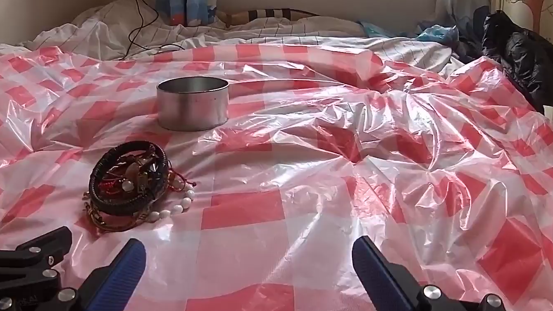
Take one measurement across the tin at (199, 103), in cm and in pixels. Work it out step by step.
Physical size ≈ 9.1 cm
Endpoints: (157, 103), (228, 103)
Size in the image = 228 - 157 = 71 px
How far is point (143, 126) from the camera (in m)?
0.314
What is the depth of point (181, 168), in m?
0.247
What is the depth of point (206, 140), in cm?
27.5
